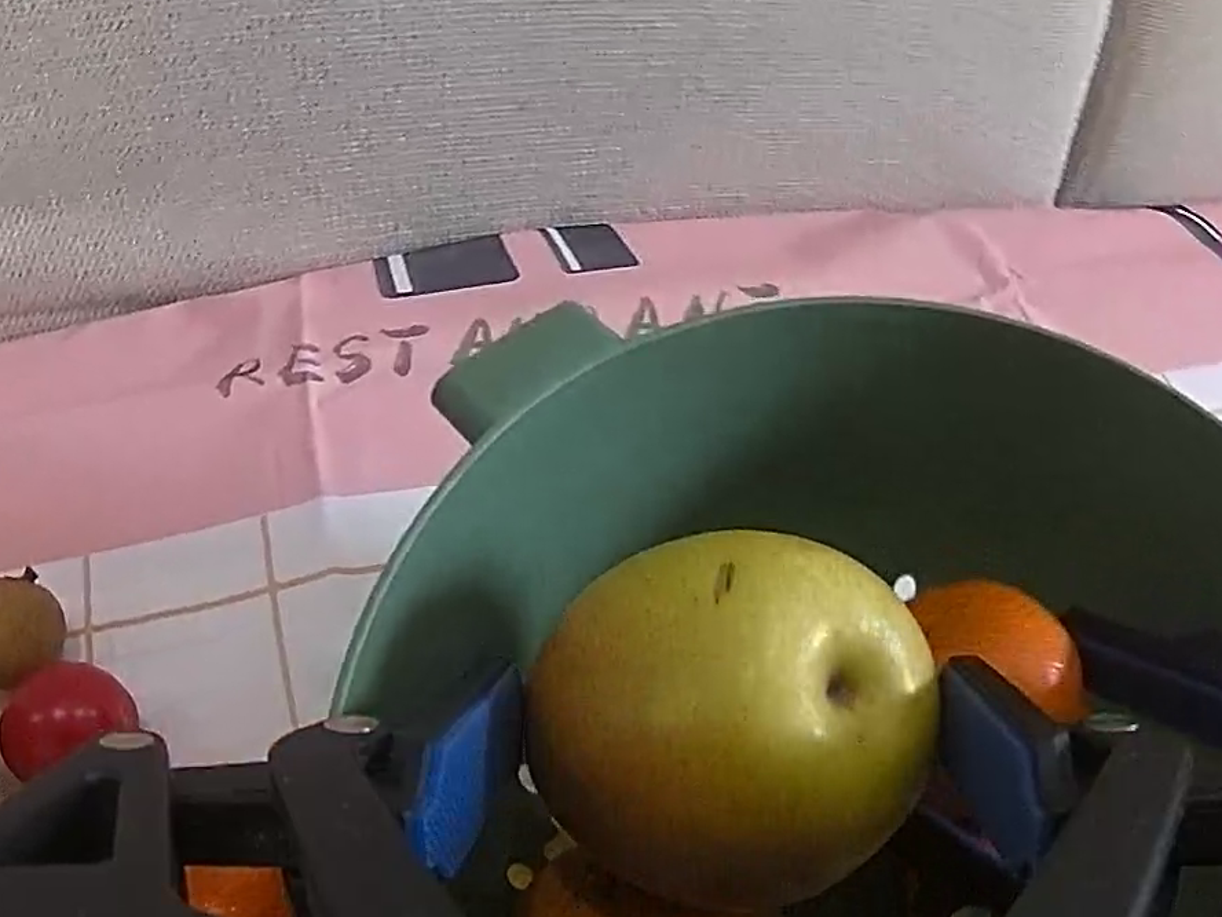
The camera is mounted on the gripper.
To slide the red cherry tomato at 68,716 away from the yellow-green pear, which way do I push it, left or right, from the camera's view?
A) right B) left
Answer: B
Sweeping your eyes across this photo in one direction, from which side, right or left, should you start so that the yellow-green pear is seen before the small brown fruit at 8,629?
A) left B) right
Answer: B
